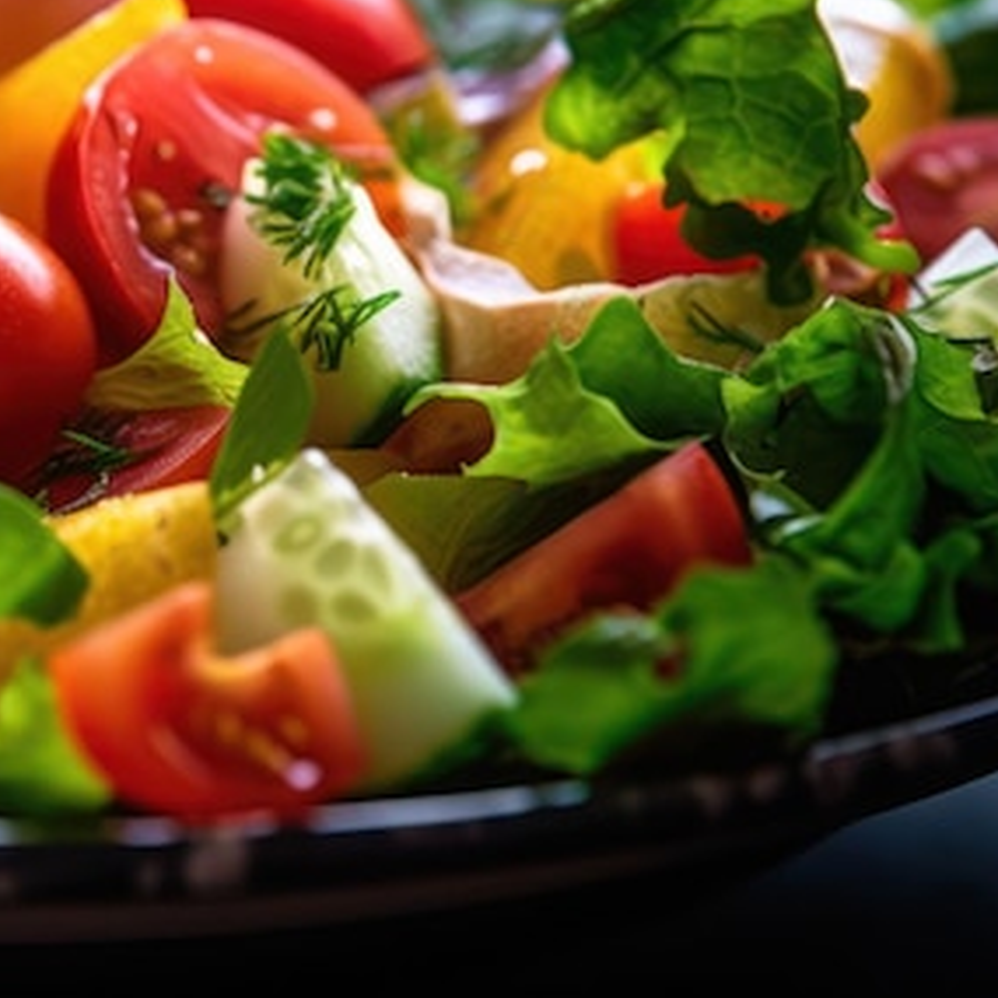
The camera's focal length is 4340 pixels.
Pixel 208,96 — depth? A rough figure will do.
0.42m
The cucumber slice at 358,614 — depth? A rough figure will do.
0.35m
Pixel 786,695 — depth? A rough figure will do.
0.35m
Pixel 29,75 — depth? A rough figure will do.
0.43m
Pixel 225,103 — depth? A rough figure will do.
0.42m
